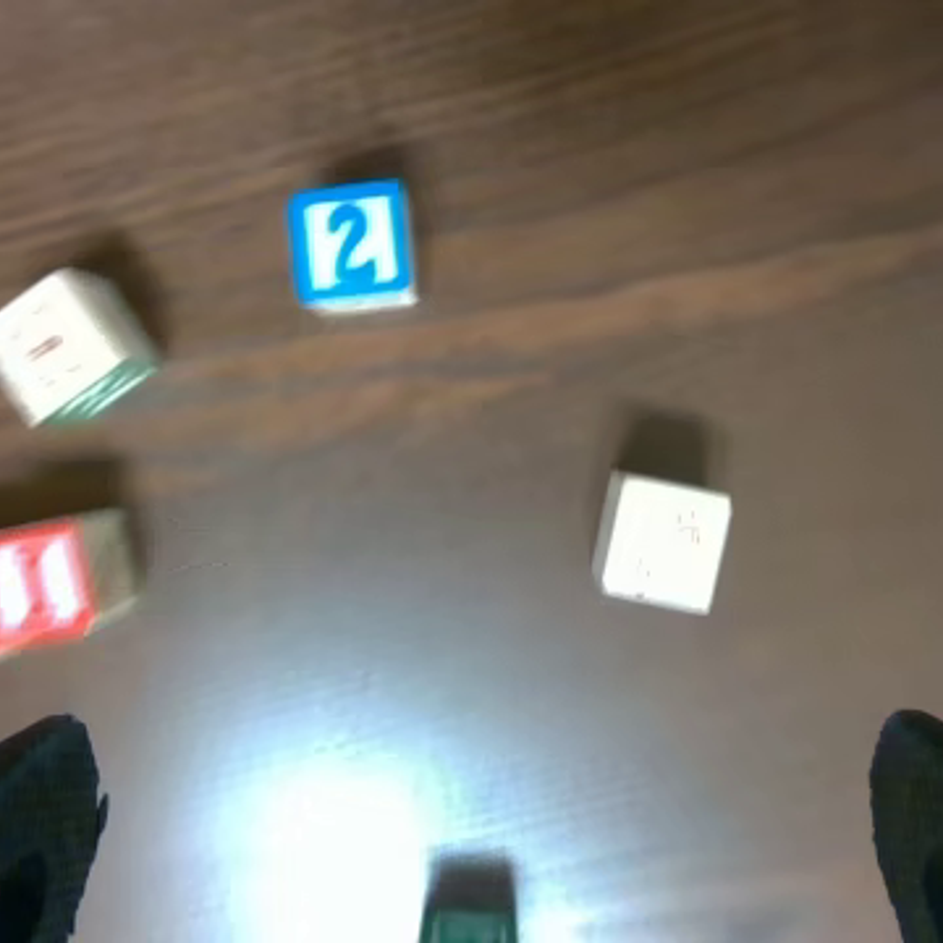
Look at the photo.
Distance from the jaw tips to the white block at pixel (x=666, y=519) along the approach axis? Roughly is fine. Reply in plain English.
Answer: Projected onto the approach axis, the distance from the fingertips to the white block at pixel (x=666, y=519) comes to 0.13 m.
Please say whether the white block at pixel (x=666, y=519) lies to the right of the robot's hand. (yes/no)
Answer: Yes
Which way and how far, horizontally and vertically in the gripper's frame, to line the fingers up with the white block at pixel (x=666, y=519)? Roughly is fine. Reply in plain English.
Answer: To center the white block at pixel (x=666, y=519) on the tool axis, the gripper moves 0.05 m right and 0.04 m down.
